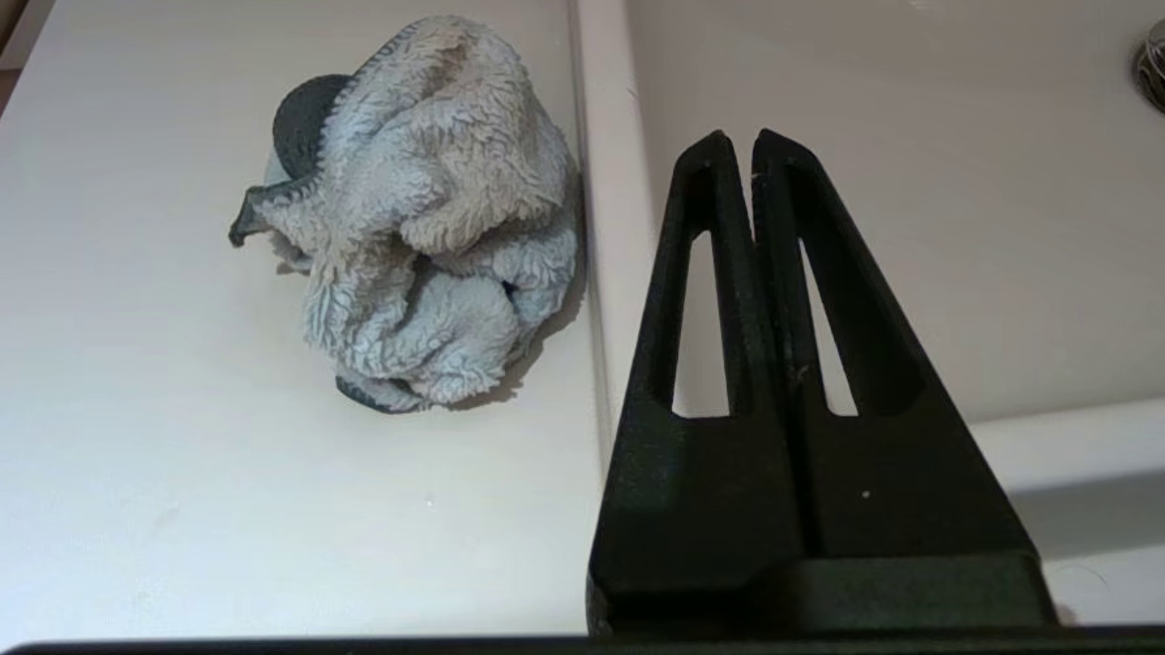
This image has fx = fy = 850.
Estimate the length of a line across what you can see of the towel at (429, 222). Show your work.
Actual span ≈ 8.5 cm
Opposite edges: (332, 104), (531, 346)
Span in pixels = √((531 − 332)² + (346 − 104)²) = 313 px
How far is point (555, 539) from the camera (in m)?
0.223
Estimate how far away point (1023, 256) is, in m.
0.306
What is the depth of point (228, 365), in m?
0.260
